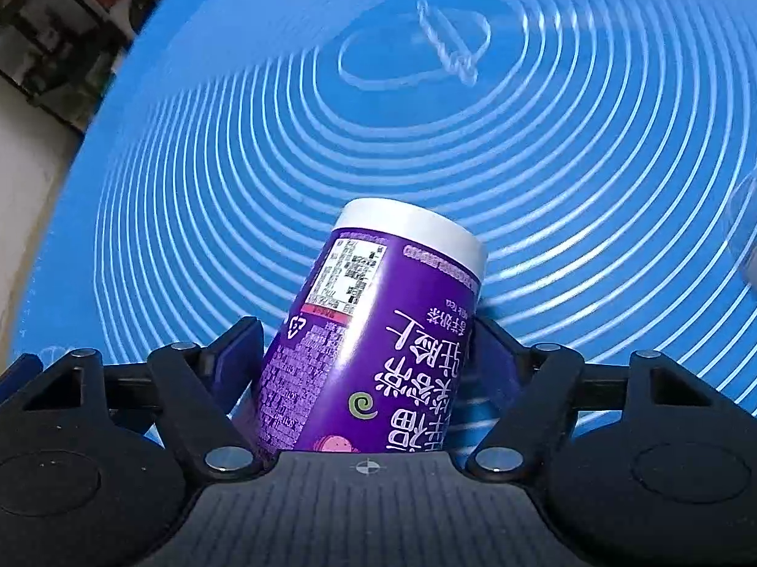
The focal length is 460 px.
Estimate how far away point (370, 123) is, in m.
0.254
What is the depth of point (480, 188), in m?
0.210
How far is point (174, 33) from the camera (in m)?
0.419
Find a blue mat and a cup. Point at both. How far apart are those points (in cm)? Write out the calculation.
Blue mat: pixel (553, 133), depth ≈ 20.7 cm
Cup: pixel (369, 341), depth ≈ 11.4 cm
Difference in the image plane ≈ 11.6 cm
Depth difference = 20.7 - 11.4 = 9.3 cm
Straight-line distance = sqrt(difference in the image plane^2 + depth difference^2) = sqrt(11.6^2 + 9.3^2) = 14.9 cm
